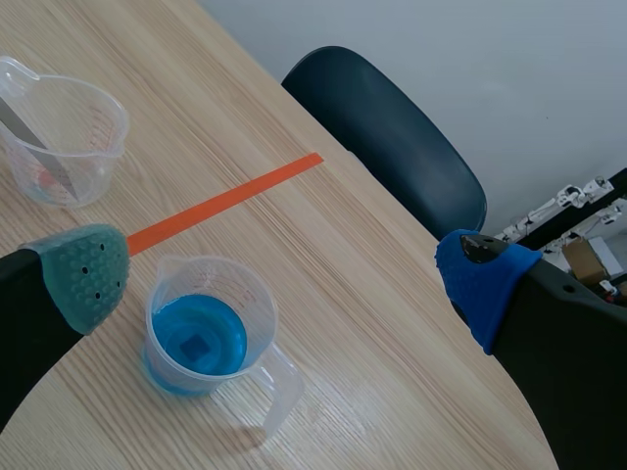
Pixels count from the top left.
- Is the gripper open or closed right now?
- Wide open
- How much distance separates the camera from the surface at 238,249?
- ~16.3 inches
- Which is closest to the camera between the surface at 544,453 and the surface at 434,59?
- The surface at 544,453
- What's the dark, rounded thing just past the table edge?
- It looks like the back of a chair.
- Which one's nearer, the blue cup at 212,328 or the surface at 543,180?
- The blue cup at 212,328
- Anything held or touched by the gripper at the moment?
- No, the gripper doesn't appear to be holding anything.
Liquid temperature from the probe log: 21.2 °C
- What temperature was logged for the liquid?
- 21.2 °C
